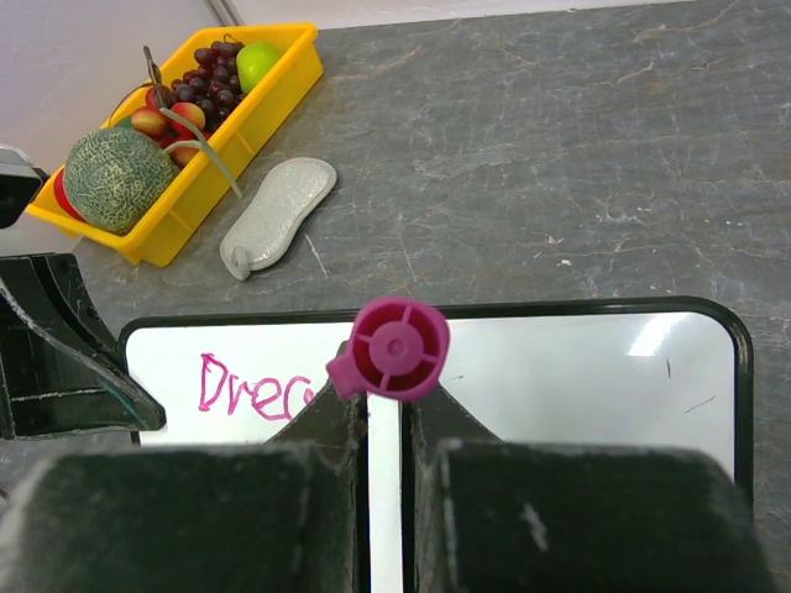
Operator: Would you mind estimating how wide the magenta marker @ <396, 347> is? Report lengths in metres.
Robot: About 0.017 metres.
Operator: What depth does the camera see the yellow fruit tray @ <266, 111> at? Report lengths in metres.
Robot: About 0.589 metres.
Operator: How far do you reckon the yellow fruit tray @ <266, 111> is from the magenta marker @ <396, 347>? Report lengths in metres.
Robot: About 0.580 metres.
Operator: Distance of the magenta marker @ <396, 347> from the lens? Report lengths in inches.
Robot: About 3.2 inches.
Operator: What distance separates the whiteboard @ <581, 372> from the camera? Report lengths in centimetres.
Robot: About 18.9 centimetres.
